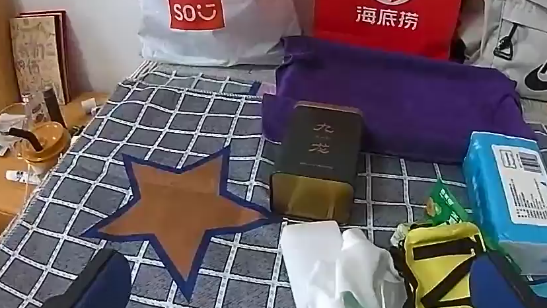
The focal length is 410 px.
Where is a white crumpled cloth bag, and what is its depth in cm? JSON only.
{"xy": [341, 293], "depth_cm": 27.7}
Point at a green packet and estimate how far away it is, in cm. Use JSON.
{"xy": [443, 203], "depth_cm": 37.4}
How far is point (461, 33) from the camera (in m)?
0.627
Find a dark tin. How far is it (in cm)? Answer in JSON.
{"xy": [318, 160], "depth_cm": 38.1}
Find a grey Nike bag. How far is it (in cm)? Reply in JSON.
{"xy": [546, 55], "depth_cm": 56.9}
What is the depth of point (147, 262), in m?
0.346
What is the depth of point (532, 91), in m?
0.606
